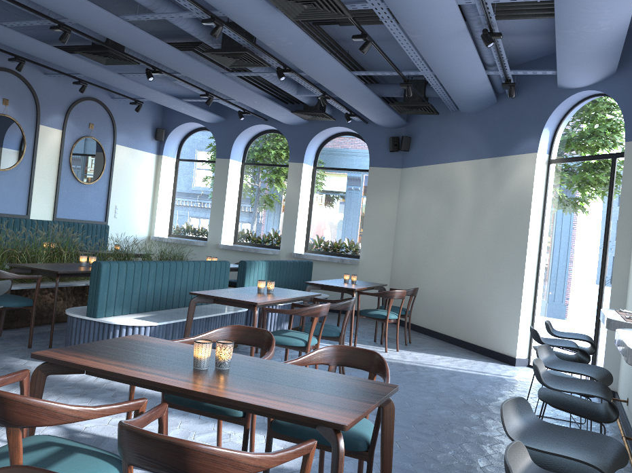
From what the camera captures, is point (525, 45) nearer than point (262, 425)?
No

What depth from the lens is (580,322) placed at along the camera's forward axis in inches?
271

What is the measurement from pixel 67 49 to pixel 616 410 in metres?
8.97

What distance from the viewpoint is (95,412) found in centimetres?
206

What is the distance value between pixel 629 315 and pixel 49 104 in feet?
29.4

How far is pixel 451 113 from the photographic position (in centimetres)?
928

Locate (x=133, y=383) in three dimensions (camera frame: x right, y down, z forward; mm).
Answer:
(-773, 624, 2564)

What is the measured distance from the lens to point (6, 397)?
75.0 inches

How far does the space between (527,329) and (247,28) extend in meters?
4.90

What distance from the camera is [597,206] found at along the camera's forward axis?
22.4ft

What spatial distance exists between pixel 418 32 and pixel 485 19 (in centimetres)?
62

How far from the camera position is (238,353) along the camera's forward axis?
661 cm

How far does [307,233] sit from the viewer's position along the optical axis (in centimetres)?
1171

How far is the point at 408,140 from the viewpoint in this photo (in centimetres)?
1030

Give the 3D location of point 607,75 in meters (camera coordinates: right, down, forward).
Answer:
(3.16, -1.75, 6.49)

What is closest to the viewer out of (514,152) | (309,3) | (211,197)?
(309,3)

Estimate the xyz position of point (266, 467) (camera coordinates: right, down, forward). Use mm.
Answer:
(-147, 678, 1776)

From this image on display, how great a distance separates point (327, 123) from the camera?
36.5 feet

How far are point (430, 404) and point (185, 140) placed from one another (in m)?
9.18

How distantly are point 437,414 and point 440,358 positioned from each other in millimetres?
2553

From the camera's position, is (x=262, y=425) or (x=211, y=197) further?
(x=211, y=197)

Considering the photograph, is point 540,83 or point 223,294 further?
point 540,83

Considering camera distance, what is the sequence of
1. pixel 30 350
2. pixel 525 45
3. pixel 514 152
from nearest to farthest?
pixel 30 350 < pixel 525 45 < pixel 514 152
